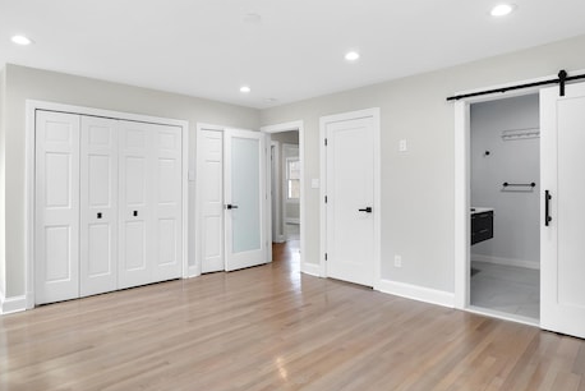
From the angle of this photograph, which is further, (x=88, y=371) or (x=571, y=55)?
(x=571, y=55)

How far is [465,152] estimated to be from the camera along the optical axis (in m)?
3.73

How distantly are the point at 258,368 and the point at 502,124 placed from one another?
5263mm

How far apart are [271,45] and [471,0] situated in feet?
5.34

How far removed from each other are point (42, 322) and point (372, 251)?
357cm

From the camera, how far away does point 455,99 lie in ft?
12.3

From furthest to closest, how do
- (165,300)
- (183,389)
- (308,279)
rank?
(308,279) > (165,300) > (183,389)

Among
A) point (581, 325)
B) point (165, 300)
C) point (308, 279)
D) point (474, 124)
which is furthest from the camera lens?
point (474, 124)

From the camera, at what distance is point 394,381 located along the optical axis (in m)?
2.42

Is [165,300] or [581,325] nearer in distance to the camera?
[581,325]

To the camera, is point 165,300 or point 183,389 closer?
point 183,389

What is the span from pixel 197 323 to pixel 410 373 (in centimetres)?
191

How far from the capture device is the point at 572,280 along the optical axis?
10.1 feet

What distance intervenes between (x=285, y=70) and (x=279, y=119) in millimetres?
1734

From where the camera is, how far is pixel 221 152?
544 centimetres

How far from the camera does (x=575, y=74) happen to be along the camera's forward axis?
3052mm

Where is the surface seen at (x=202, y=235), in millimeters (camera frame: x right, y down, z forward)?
(-1299, 576, 5247)

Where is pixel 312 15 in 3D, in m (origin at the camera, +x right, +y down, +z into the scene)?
(0.15, -1.34, 2.68)

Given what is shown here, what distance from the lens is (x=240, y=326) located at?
132 inches

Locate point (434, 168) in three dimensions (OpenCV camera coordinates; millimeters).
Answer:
(1548, -302, 3942)

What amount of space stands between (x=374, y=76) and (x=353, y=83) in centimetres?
37

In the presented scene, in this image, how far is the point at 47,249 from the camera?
3.95 metres

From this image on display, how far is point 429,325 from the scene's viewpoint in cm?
337
